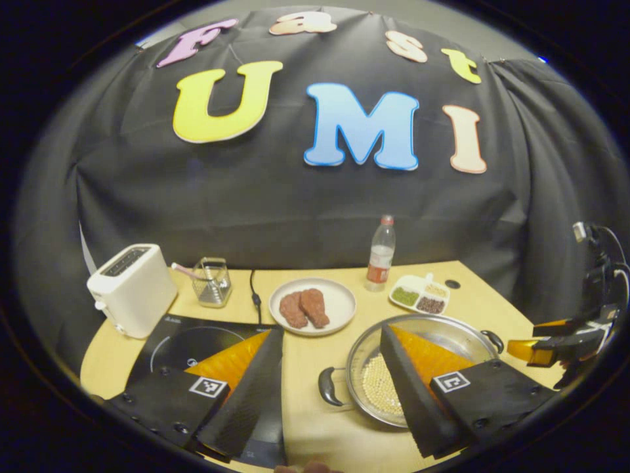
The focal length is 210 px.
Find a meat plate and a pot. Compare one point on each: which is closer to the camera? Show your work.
Meat plate: pixel (339, 297), depth ≈ 52.3 cm
Pot: pixel (444, 330), depth ≈ 34.0 cm
Comparison: 34.0 < 52.3
Closer to the camera: pot
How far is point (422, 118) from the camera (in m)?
0.51
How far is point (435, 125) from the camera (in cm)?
52.5
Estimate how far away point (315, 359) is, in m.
0.34
